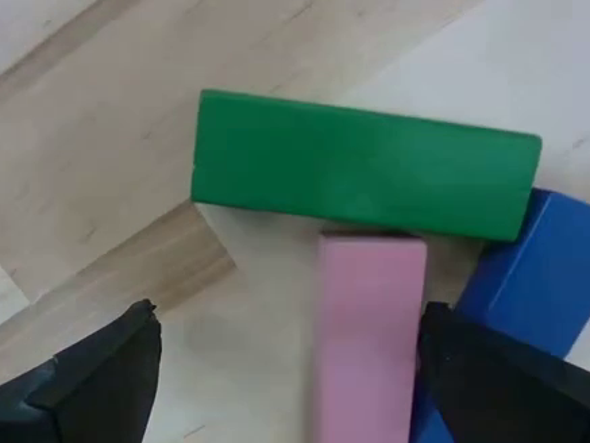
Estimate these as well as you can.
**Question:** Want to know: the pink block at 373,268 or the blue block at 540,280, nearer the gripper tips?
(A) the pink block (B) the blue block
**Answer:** A

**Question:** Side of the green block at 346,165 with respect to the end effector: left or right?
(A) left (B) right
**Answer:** B

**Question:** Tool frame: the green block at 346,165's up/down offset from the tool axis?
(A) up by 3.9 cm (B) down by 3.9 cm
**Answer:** A

